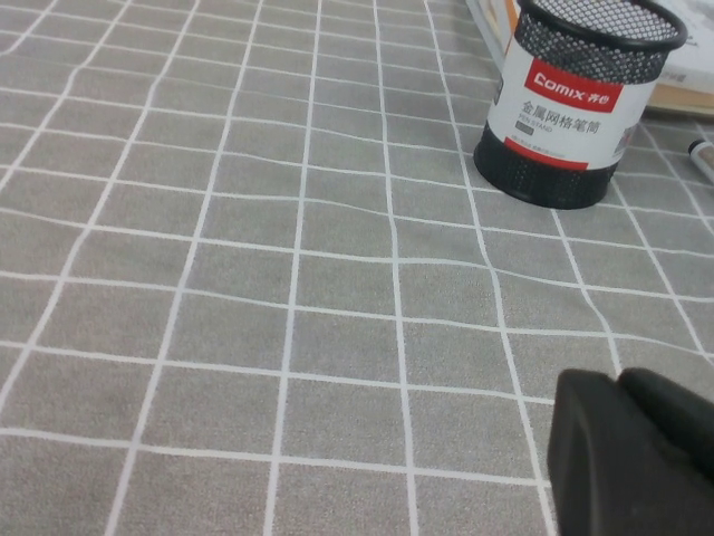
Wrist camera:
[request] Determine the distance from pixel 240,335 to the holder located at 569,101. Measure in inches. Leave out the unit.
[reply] 8.3
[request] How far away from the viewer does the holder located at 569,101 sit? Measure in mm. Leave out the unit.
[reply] 355
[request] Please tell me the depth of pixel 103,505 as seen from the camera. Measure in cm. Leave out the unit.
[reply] 21.9
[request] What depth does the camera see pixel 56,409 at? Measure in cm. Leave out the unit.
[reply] 24.3
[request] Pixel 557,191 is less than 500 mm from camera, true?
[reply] Yes.
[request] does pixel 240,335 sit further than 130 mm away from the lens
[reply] Yes.
